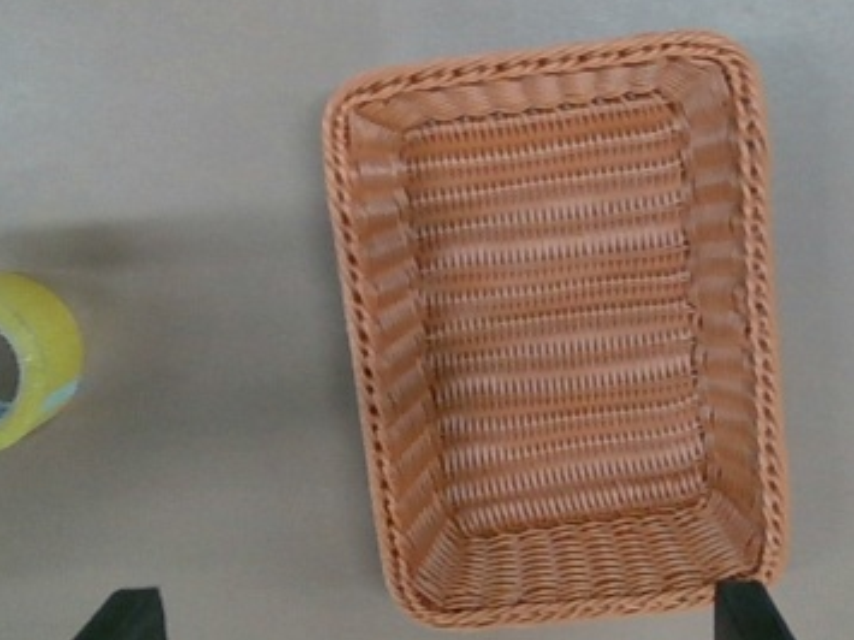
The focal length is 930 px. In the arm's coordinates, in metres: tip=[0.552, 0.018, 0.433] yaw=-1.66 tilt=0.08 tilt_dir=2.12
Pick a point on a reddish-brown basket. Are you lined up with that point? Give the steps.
Reddish-brown basket: pixel (554, 222)
Going straight down, the gripper lands at: (524, 244)
Error right in the image ≈ 0.019 m
Error up in the image ≈ 0.014 m
Image right, in the arm's axes = (cos(yaw), sin(yaw)) = (cos(-1.66), sin(-1.66)) = (-0.089, -0.996)
Image up, in the arm's axes = (-sin(yaw), cos(yaw)) = (0.996, -0.089)
Move = error right × image right + error up × image up = 0.019 × (-0.089, -0.996) + 0.014 × (0.996, -0.089) = (0.012, -0.020) m
Goal = tip + move = (0.552, 0.018) + (0.012, -0.020) = (0.564, -0.002) m
Length of the move = √(0.012² + (-0.020)²) = 0.023 m
Lined up (within 0.02 m)? 0.023 ≥ 0.02, so no
